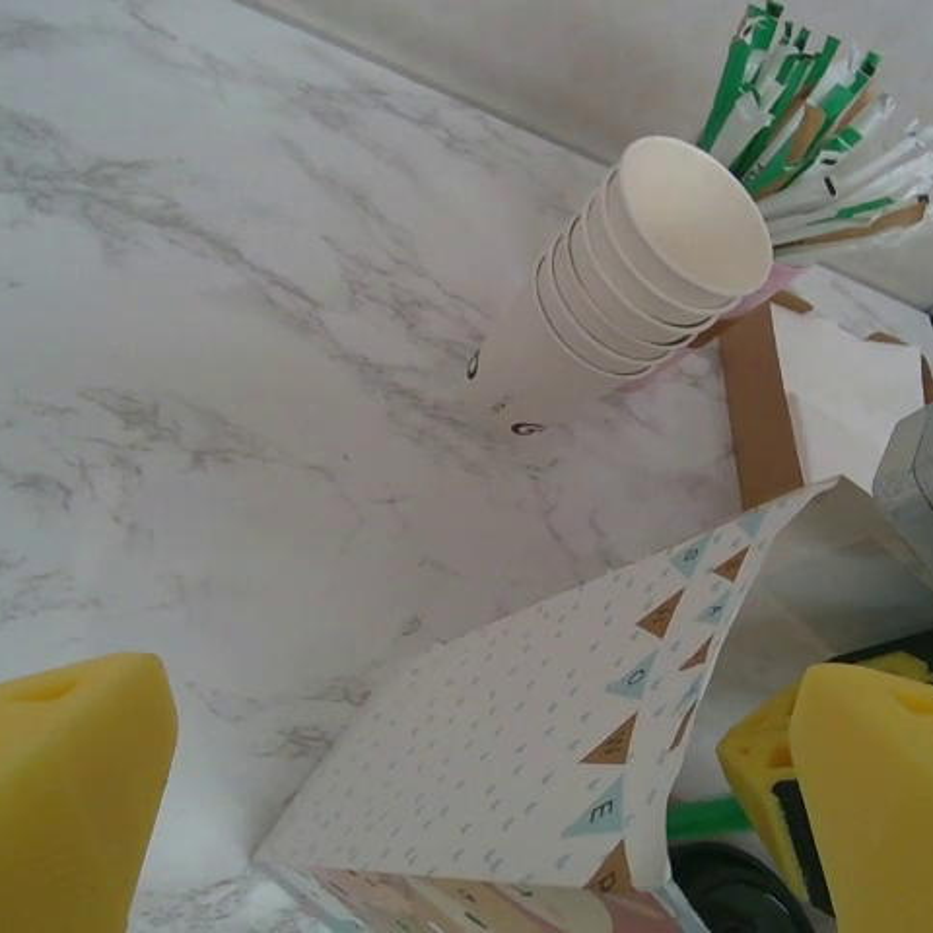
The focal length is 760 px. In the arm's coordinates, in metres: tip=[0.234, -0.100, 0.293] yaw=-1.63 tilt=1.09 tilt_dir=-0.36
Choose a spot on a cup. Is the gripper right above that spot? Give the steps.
Cup: at (685, 222)
Where the gripper would land: (149, 814)
Offset right in the image ≈ 0.161 m
Offset up in the image ≈ 0.256 m
Image right, in the arm's axes = (cos(yaw), sin(yaw)) = (cos(-1.63), sin(-1.63)) = (-0.059, -0.998)
Image up, in the arm's axes = (-sin(yaw), cos(yaw)) = (0.998, -0.059)
Move = offset right × image right + offset up × image up = 0.161 × (-0.059, -0.998) + 0.256 × (0.998, -0.059) = (0.246, -0.176) m
Goal = tip + move = (0.234, -0.100) + (0.246, -0.176) = (0.480, -0.276) m
Distance to move = √(0.246² + (-0.176)²) = 0.302 m
Lined up (within 0.02 m)? 0.302 ≥ 0.02, so no
